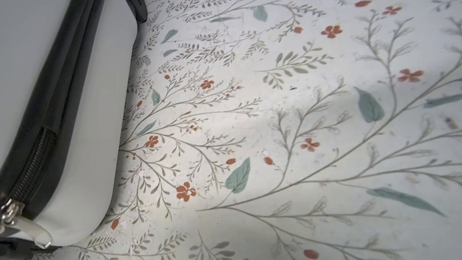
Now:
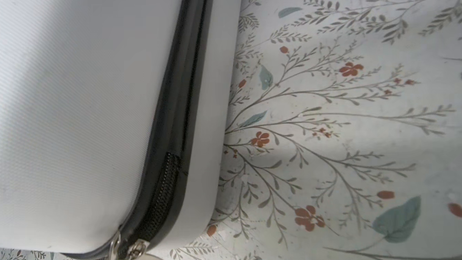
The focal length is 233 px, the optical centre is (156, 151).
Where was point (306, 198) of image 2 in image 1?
[183, 177]
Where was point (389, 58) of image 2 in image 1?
[227, 74]
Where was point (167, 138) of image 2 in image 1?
[44, 118]
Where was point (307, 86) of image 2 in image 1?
[182, 99]
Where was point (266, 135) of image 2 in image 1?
[156, 138]
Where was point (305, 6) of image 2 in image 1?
[179, 48]
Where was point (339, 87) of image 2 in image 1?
[201, 97]
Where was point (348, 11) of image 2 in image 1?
[204, 49]
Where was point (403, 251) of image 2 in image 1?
[243, 197]
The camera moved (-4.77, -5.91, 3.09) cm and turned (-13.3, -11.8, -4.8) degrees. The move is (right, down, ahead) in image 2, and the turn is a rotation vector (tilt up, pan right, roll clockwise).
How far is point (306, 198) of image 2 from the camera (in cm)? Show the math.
Same point in image 1: (183, 177)
Lens distortion: small
Without the rotation = (183, 177) rotated by (13.3, 11.8, 4.8) degrees = (234, 127)
Parallax in x = 234 − 306 = -72 px
Pixels from centre = 234 − 156 = 78 px
Depth = (focal length × move right − pixels from centre × move ahead) / parallax = (233 × (-4.77) − 78 × 3.09) / (-72) = (-1111.41 − 241.02) / (-72) = -1352.43 / (-72) = 18.8 cm
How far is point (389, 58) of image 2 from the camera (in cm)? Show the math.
Same point in image 1: (227, 74)
Lens distortion: small, but non-square pixels can throw off triangulation
Estimated depth ≈ 18.7 cm
